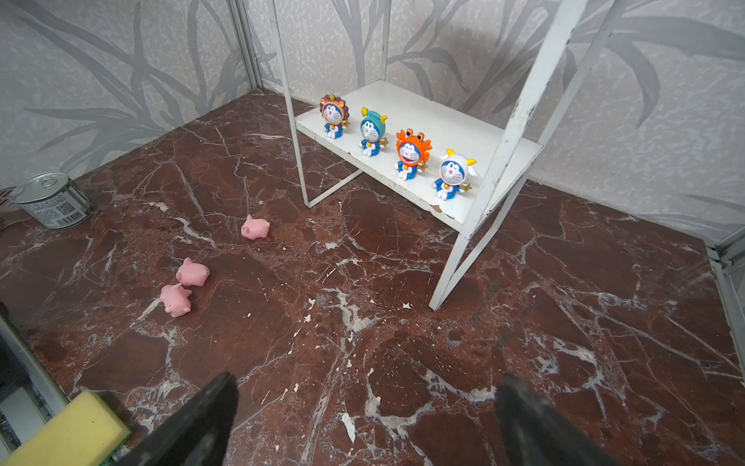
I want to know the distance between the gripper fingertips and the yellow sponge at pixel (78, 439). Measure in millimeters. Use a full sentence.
The yellow sponge at pixel (78, 439) lies roughly 361 millimeters from the fingertips.

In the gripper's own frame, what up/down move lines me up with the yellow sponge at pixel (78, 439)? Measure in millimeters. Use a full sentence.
The up/down move of the end effector in its own frame that lines it up with the yellow sponge at pixel (78, 439) is 204 millimeters down.

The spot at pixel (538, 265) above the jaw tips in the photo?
Yes.

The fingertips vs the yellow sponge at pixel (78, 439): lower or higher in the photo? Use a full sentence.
In the photo, the fingertips appear higher than the yellow sponge at pixel (78, 439).

